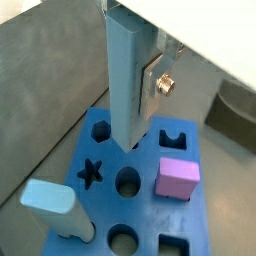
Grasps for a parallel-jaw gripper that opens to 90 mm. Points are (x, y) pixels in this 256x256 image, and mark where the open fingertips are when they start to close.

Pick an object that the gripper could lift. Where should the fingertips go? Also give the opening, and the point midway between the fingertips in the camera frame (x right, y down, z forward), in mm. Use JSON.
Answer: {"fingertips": [[148, 177], [201, 186]], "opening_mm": 77, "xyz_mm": [75, 60, 235]}

